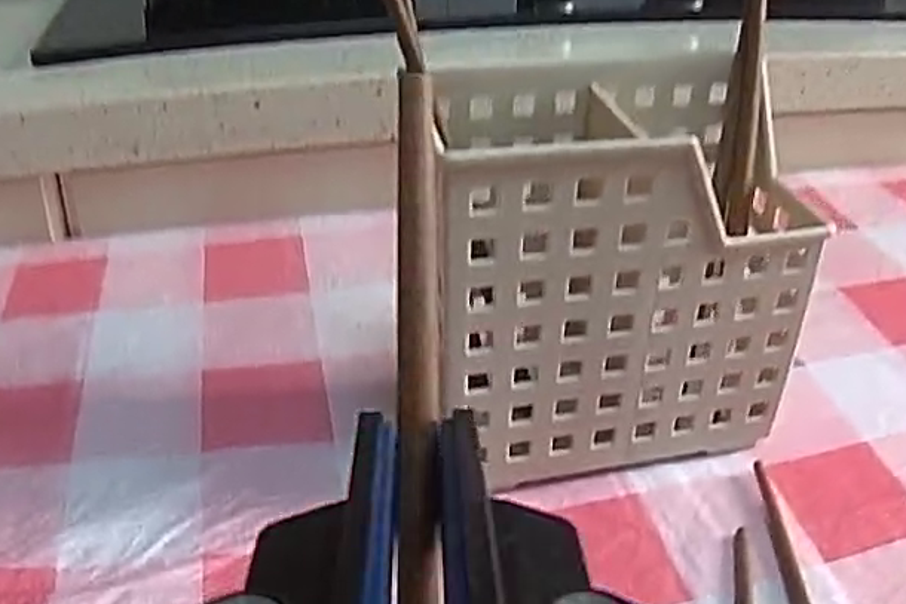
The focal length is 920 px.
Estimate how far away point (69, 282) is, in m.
0.487
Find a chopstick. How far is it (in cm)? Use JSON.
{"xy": [773, 503], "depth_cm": 33.2}
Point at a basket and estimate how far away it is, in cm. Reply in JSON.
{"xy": [608, 316], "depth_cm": 31.5}
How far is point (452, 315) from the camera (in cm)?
30.2
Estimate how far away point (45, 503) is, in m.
0.339
